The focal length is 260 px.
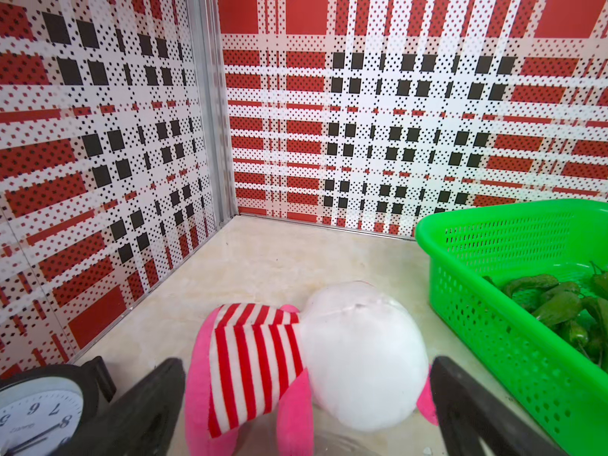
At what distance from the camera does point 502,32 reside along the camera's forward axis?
0.370 metres

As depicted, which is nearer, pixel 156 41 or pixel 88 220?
pixel 88 220

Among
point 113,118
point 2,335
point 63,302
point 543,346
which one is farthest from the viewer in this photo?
point 113,118

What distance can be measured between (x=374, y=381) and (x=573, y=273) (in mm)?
428

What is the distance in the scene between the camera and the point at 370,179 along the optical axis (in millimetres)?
502

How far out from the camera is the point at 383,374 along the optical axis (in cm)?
18.0

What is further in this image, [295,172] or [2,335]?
[295,172]

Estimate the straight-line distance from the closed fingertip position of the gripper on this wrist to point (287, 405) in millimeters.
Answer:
104

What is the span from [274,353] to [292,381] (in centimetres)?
2.2

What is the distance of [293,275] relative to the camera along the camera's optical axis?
376 mm

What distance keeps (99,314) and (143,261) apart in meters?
0.083

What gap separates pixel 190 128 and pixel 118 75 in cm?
14.0

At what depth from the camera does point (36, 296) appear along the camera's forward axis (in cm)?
25.6

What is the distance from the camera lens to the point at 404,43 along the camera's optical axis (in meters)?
0.398

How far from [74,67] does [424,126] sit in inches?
19.01

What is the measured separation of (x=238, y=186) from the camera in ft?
1.846

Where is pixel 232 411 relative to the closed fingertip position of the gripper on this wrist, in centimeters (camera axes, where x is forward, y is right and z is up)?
(7.2, -4.6, -6.3)

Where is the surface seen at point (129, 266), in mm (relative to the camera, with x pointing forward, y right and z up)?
(357, -246, -50)

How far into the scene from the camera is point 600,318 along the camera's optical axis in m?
0.277

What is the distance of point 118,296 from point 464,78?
595 millimetres

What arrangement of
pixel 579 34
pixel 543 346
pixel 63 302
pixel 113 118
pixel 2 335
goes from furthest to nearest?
pixel 579 34
pixel 113 118
pixel 63 302
pixel 2 335
pixel 543 346

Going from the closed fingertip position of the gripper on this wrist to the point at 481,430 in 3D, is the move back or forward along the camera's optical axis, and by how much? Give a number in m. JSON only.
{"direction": "back", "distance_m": 0.029}

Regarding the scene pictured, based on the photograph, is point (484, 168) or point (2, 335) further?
point (484, 168)

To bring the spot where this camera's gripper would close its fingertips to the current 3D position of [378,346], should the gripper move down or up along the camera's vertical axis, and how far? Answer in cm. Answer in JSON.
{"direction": "down", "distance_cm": 3.2}

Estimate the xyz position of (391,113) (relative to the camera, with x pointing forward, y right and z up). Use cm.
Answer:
(44.5, 15.3, 18.8)

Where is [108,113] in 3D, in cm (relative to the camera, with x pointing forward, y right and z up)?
(30.3, -23.5, 12.8)

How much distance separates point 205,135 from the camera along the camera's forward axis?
0.488m
